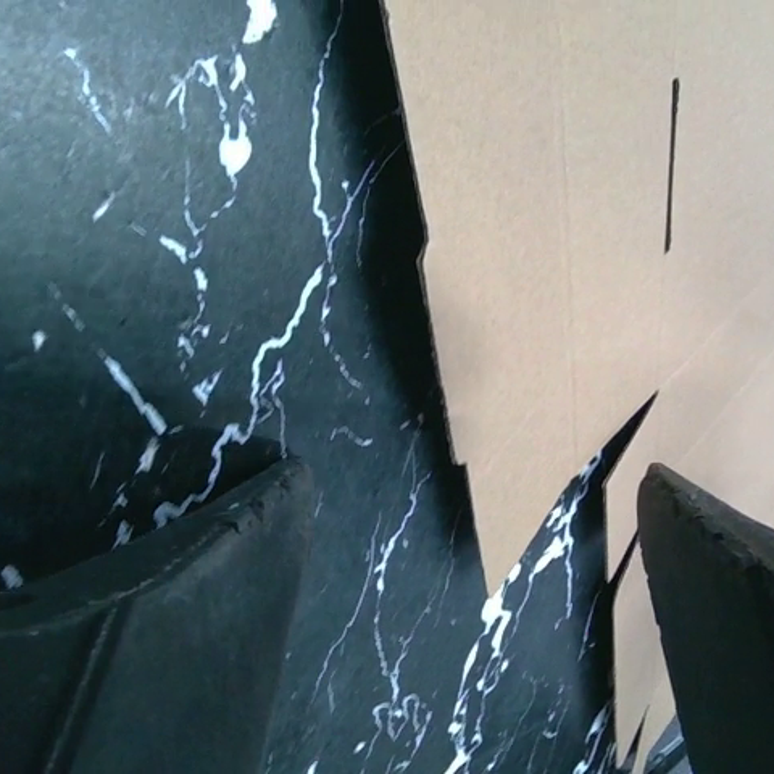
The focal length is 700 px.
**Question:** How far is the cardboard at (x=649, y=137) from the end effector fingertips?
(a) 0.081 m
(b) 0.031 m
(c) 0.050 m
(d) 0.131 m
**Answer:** d

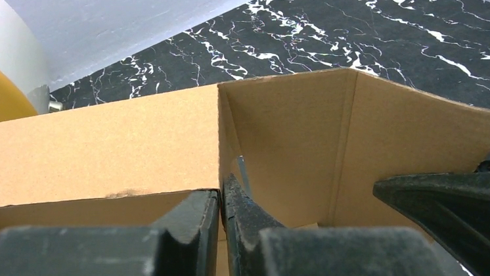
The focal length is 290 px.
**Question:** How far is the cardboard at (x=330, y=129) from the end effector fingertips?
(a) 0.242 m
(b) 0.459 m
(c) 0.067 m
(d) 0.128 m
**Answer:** c

